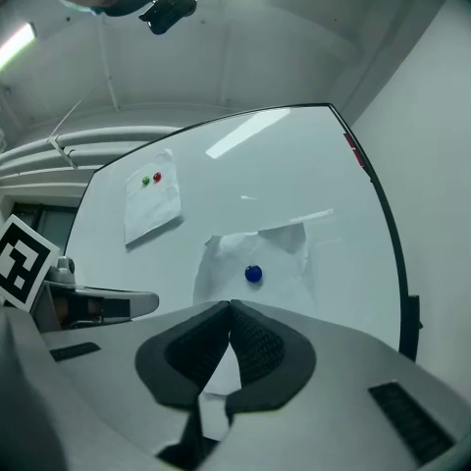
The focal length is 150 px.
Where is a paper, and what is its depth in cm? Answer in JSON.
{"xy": [278, 249], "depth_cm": 25.3}
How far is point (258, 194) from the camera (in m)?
0.305
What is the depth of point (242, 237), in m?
0.279
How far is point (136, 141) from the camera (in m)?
0.843
